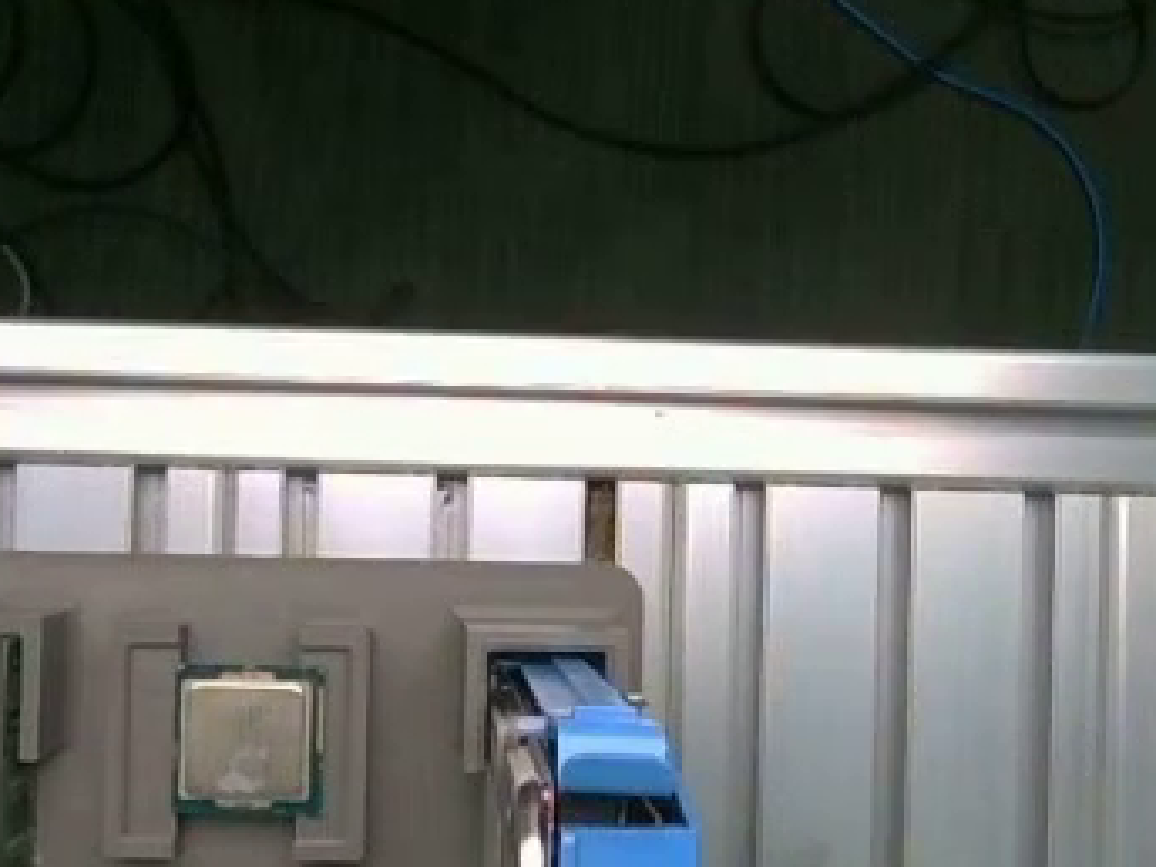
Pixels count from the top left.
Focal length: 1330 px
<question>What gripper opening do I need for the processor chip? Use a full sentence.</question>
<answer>From the image, the width of the processor chip is estimated at 4 cm.</answer>
